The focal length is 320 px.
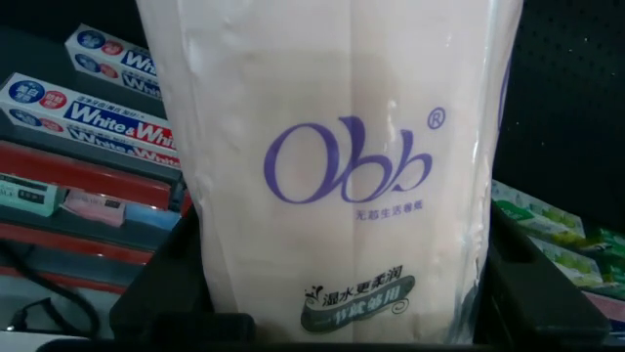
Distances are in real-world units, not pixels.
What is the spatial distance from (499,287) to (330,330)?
0.134ft

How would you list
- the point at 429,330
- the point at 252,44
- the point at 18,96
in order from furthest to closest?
the point at 18,96 > the point at 429,330 > the point at 252,44

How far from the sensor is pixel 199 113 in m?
0.063

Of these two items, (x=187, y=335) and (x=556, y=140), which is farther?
(x=556, y=140)

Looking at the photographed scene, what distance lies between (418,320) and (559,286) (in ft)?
0.104

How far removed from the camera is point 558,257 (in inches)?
18.97

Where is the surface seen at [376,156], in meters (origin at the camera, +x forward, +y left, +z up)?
(0.062, -0.013, 0.004)

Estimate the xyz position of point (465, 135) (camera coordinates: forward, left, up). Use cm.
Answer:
(6.5, -3.2, 0.8)

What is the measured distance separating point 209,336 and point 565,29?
599 mm

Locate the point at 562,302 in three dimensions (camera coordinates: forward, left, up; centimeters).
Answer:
(6.8, -5.4, -2.7)

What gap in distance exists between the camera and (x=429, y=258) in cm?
7.2

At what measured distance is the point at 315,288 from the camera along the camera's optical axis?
71 millimetres

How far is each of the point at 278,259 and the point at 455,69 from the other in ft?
0.170

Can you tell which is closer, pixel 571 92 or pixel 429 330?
pixel 429 330

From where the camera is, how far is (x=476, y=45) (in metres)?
0.060

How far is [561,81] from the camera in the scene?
523mm

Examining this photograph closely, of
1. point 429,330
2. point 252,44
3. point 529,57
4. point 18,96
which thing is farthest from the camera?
point 529,57

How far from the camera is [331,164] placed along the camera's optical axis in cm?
6.2

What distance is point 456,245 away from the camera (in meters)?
0.073

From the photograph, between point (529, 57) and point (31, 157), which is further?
point (529, 57)

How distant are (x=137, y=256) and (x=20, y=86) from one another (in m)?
0.489

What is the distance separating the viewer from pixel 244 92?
59 mm
